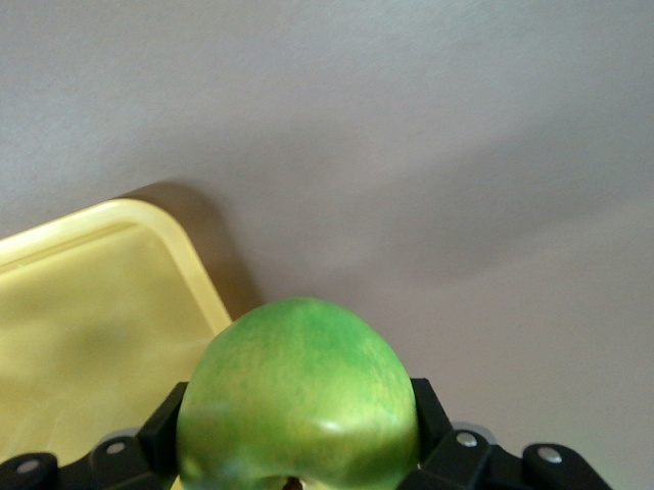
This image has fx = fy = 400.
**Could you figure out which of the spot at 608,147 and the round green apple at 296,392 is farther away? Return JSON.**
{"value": "spot at 608,147"}

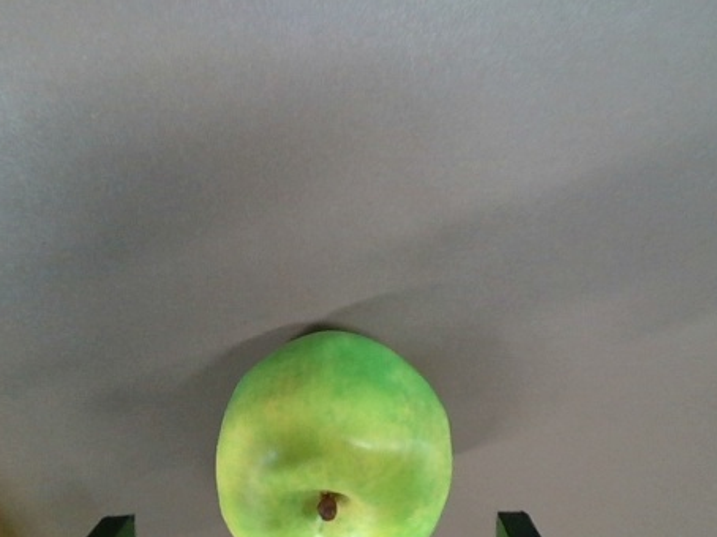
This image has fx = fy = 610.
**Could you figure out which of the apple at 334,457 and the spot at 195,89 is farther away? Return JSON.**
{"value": "spot at 195,89"}

